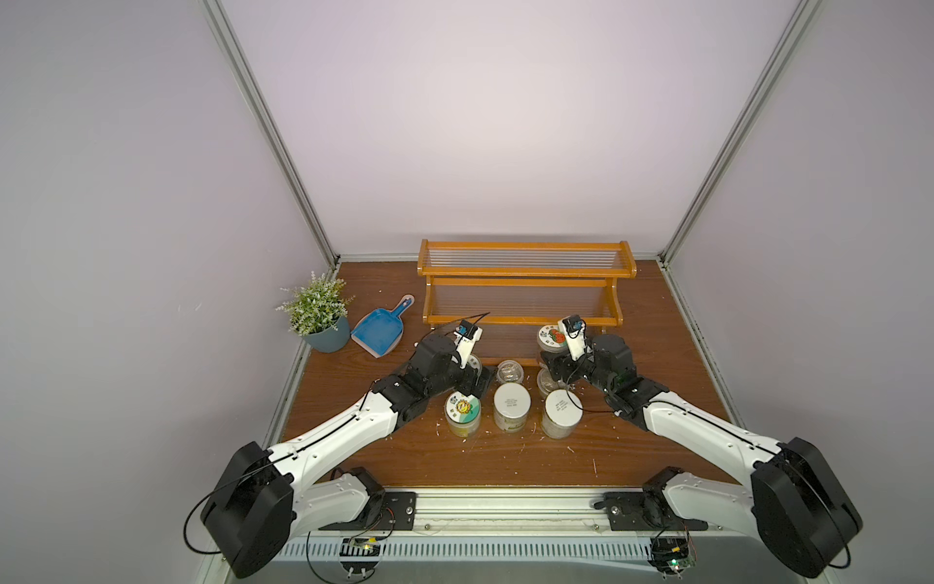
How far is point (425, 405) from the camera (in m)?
0.62
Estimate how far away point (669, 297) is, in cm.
114.8
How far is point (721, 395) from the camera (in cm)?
94.5
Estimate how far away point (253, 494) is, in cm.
45.6
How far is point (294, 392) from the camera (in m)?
0.96
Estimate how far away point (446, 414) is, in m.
0.80
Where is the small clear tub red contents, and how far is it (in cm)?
(508, 371), 89.4 cm
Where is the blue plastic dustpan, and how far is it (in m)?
(379, 331), 1.048 m
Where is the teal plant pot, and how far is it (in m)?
(333, 339), 0.915 m
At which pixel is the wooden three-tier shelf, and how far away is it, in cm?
(503, 286), 97.4 cm
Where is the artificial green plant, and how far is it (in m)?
(316, 306), 0.890 m
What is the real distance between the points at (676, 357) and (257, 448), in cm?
100.0
